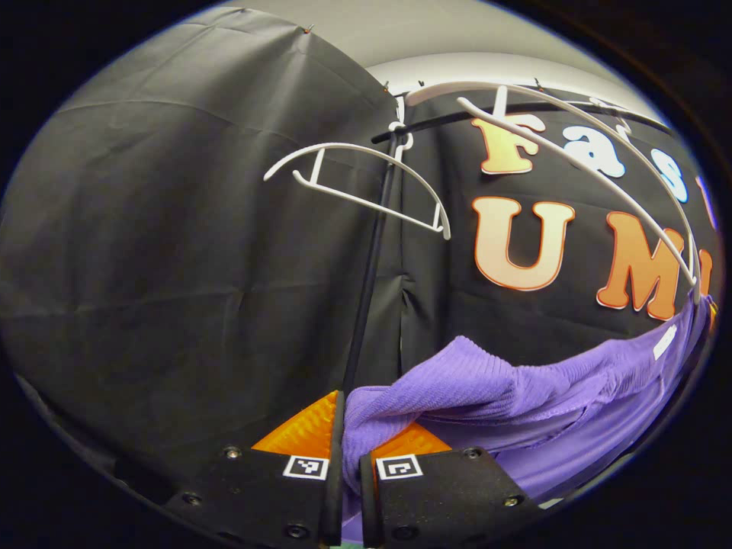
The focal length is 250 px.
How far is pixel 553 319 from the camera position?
0.541m

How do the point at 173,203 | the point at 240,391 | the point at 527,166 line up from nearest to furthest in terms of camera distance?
the point at 173,203
the point at 240,391
the point at 527,166

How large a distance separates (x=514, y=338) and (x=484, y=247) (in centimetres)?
33.1

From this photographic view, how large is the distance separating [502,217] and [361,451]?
744 millimetres

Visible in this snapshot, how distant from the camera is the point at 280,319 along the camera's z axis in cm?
46.6

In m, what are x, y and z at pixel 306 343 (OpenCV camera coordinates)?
(-0.133, 0.178, 0.522)

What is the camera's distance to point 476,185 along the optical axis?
67.8cm

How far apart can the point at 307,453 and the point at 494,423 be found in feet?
0.348

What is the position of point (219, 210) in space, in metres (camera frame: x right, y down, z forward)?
(-0.242, -0.124, 0.342)

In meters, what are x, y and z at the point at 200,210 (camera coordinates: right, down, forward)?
(-0.262, -0.118, 0.313)

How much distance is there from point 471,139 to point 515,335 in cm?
73.9

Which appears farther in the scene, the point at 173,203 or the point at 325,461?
the point at 173,203

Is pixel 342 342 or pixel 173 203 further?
pixel 342 342

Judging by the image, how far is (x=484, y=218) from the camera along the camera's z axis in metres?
0.675

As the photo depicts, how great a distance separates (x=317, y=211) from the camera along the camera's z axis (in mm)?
527

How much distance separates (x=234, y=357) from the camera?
1.245ft

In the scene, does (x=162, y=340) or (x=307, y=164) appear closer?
(x=162, y=340)

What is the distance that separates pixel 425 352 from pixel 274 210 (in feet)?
2.348

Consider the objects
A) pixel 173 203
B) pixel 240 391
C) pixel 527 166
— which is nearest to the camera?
pixel 173 203

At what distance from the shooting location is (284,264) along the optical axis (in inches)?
18.35

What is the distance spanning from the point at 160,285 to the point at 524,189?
884 millimetres

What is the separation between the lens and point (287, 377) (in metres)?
0.474

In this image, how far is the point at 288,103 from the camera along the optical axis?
1.339 feet
